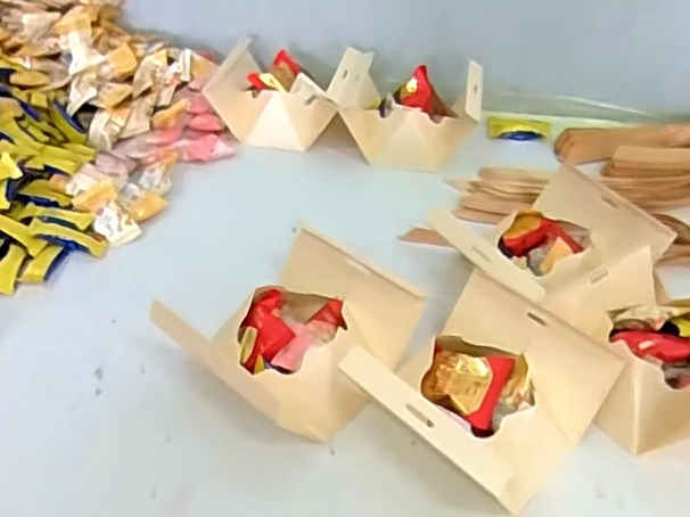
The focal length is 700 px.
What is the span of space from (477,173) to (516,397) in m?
0.346

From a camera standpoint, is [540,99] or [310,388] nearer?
[310,388]

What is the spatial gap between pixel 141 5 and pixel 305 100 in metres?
0.260

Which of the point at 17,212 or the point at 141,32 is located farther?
the point at 141,32

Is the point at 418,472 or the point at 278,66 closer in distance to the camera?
the point at 418,472

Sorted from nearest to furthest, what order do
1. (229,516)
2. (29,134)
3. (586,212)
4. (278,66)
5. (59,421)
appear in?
(229,516), (59,421), (586,212), (29,134), (278,66)

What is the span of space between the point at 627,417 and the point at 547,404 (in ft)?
0.176

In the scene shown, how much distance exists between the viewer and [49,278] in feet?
1.979

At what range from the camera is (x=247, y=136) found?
30.84 inches

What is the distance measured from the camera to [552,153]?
30.50 inches

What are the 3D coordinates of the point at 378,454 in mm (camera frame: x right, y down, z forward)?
(23, 133, 475)

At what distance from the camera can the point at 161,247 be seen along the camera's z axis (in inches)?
25.40

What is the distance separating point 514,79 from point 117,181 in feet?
1.519

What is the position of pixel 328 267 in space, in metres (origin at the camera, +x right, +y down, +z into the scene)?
(-0.013, 0.007, 0.549)

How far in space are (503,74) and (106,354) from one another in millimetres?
547

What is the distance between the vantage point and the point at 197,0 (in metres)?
0.851

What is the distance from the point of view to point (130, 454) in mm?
474

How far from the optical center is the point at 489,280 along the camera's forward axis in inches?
21.02

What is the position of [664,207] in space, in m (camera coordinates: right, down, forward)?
(0.320, -0.051, 0.702)

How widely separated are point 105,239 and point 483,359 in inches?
14.21

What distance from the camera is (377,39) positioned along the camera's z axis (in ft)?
2.709

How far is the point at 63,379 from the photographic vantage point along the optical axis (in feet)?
1.704

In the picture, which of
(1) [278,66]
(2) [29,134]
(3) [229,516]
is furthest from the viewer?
(1) [278,66]
